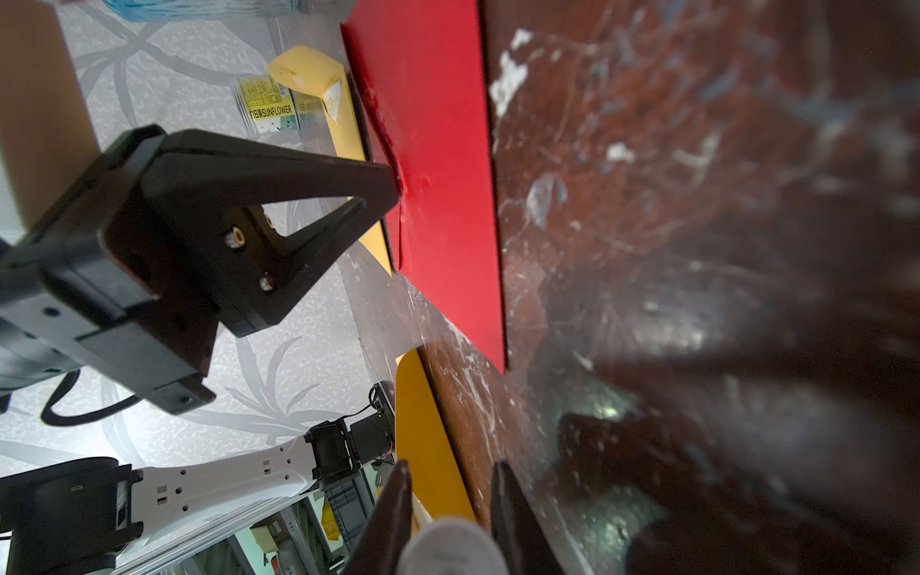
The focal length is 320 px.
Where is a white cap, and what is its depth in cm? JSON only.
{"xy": [452, 547], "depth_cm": 6.5}
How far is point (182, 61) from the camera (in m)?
0.612
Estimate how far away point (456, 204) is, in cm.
9.6
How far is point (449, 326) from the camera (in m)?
0.140
